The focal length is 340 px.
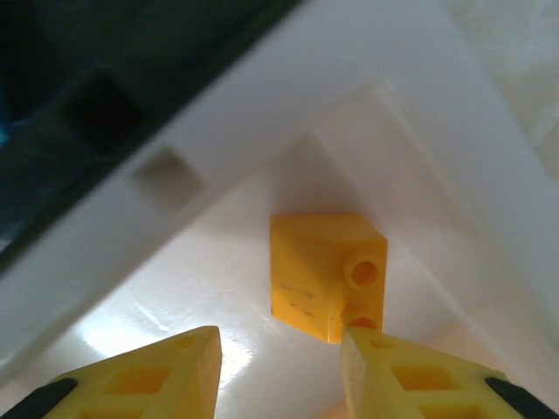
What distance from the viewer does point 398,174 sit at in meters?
0.12

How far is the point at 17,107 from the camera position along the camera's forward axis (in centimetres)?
9.7

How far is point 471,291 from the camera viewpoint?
0.427 feet

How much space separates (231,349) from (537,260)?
120 mm

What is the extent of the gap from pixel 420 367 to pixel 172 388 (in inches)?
1.94

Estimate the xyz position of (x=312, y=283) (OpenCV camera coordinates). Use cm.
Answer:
(0.9, 2.0, 9.8)

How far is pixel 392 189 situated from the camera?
11.9 centimetres

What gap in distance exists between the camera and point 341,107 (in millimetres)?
110

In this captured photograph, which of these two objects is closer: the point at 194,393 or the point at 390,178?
the point at 194,393

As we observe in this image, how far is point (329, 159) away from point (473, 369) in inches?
2.84

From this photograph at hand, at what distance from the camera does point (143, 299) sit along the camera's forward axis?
12.4 centimetres

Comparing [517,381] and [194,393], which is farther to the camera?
[517,381]

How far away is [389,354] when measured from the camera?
0.07 m

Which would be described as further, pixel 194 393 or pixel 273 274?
pixel 273 274

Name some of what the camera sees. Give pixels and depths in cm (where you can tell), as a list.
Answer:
- orange-yellow brick (326, 271): 9.2 cm
- white bin (472, 148)

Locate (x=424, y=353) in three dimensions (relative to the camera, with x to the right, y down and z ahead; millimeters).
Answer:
(31, 30, 73)

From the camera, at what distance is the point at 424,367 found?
0.07 meters

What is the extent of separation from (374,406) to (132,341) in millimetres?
97
